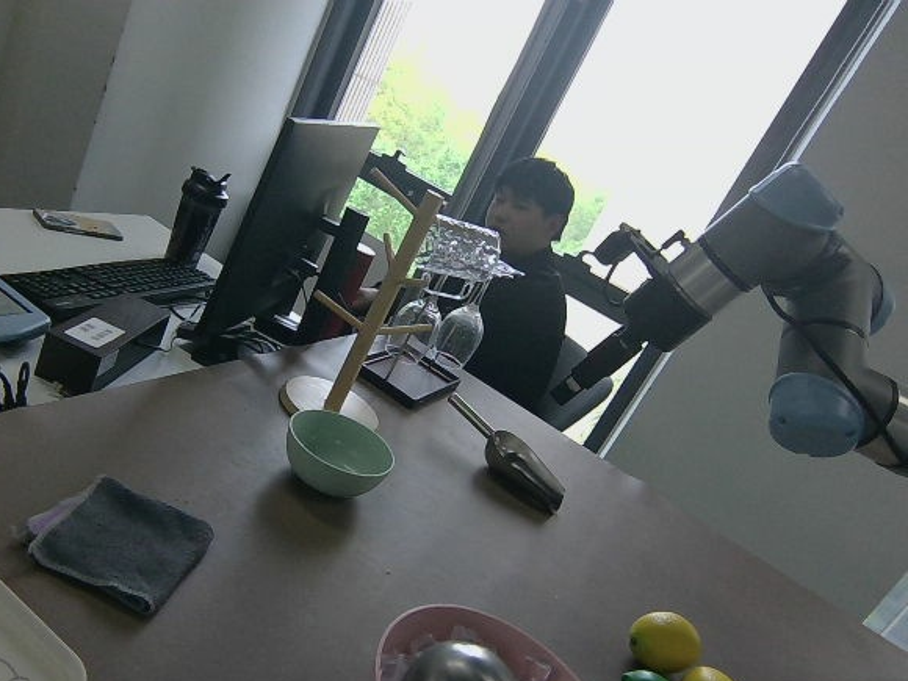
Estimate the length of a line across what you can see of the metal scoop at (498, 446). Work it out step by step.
Real span ≈ 23.0 cm
Endpoints: (449, 399), (559, 504)
Apparent span = √((559 − 449)² + (504 − 399)²) = 152 px
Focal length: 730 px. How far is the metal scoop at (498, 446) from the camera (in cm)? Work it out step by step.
Depth = focal length × real span ÷ apparent span = 730 × 23.0 ÷ 152 = 110.5 cm
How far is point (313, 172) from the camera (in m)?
1.062
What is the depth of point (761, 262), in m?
0.731
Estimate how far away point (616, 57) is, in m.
2.561
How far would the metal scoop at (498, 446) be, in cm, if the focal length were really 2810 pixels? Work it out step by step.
Depth = focal length × real span ÷ apparent span = 2810 × 23.0 ÷ 152 = 425.2 cm
